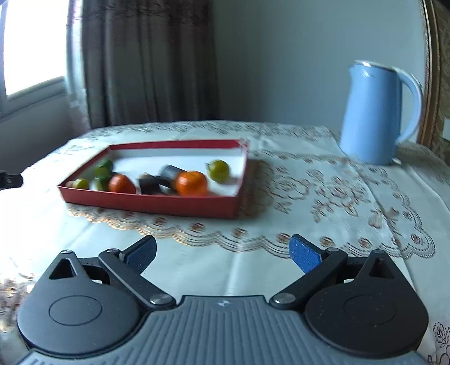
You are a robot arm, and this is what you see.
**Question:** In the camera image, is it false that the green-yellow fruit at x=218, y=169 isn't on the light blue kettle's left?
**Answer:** yes

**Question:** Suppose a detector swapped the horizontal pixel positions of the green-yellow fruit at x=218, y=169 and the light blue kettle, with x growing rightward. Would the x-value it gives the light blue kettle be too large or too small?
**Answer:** too small

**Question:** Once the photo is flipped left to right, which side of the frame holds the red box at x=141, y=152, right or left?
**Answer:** right

